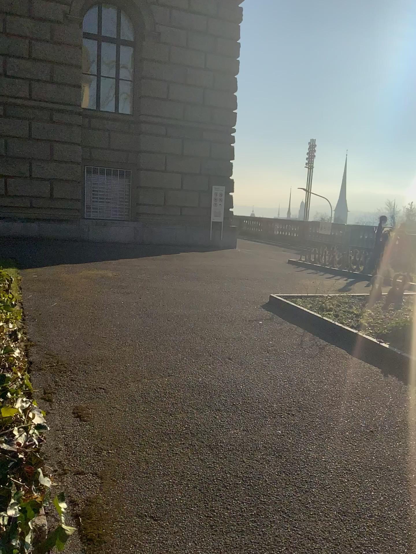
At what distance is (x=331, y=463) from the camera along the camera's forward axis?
2539 millimetres

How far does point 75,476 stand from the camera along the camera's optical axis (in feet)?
7.50

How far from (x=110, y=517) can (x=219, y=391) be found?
142cm

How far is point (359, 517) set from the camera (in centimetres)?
212

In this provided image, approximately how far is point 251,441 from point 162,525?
0.83 metres

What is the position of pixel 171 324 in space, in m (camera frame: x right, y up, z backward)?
(-0.39, -0.58, -4.94)

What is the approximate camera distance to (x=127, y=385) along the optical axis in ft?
10.9

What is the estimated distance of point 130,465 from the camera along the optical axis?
239 cm

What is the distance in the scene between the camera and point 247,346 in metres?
4.43

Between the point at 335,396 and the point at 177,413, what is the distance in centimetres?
124

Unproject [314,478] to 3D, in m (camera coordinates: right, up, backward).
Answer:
(0.56, -1.08, -2.39)

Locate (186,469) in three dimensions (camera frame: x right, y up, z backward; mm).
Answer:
(-108, -1031, -2385)

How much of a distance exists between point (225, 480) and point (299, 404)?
1075 millimetres

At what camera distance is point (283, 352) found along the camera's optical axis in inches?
169

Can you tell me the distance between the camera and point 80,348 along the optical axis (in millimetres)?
3992

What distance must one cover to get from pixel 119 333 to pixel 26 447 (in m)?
3.63

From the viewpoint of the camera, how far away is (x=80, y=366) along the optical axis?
142 inches
